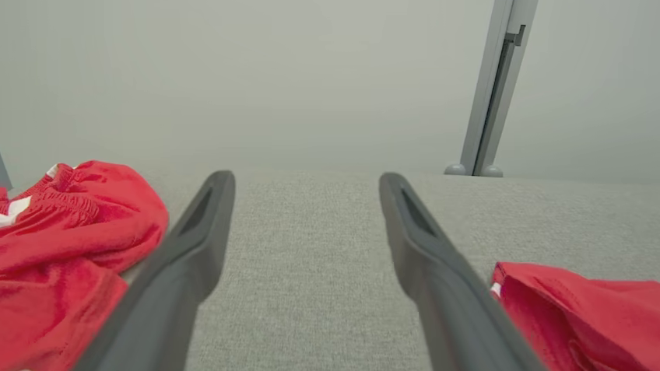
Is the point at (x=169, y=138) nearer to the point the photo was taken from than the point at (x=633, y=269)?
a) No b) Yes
a)
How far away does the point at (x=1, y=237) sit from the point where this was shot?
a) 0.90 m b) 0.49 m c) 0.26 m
c)
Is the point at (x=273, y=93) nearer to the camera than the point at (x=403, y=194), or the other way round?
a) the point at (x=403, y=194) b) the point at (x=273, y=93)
a)
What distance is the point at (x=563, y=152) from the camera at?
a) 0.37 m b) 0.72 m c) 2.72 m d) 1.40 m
b)
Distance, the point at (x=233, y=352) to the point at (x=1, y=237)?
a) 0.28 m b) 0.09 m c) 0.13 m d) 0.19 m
d)
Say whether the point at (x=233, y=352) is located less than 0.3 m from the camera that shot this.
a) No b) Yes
b)
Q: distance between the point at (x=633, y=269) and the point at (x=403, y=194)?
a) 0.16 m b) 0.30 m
b)
